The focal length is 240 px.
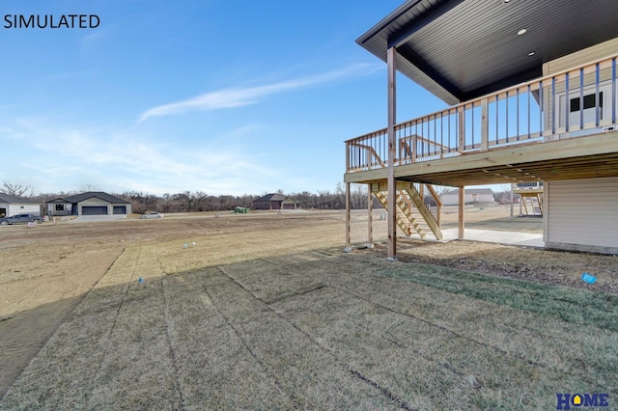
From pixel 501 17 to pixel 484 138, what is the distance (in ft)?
9.61

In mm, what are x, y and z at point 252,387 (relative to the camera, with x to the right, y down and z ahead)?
(-479, 1542, 2070)

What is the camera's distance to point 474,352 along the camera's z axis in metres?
2.37

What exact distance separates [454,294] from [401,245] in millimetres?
4959

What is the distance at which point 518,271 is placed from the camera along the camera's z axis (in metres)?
5.11

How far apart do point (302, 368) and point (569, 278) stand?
546 centimetres

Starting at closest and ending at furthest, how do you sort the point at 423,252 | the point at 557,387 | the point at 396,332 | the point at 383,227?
the point at 557,387 < the point at 396,332 < the point at 423,252 < the point at 383,227

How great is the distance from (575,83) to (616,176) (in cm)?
271

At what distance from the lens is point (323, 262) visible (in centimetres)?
644

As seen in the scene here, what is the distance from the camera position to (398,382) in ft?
6.64

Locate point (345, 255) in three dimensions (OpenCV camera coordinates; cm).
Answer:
(108, 149, 730)

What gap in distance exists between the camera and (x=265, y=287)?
4.70 metres

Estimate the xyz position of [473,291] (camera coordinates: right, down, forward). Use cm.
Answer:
(269, 141, 400)

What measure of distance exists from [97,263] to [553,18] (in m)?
13.6

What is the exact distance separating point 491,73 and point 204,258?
1098 centimetres

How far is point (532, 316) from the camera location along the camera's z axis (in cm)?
306

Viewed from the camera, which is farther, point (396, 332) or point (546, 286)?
point (546, 286)

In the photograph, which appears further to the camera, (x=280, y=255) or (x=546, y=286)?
(x=280, y=255)

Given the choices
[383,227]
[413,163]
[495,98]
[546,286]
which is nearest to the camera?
[546,286]

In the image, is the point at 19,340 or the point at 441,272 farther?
the point at 441,272

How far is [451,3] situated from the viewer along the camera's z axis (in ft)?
16.6

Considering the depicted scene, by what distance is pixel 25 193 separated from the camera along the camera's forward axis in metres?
56.4

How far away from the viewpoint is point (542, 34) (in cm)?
598
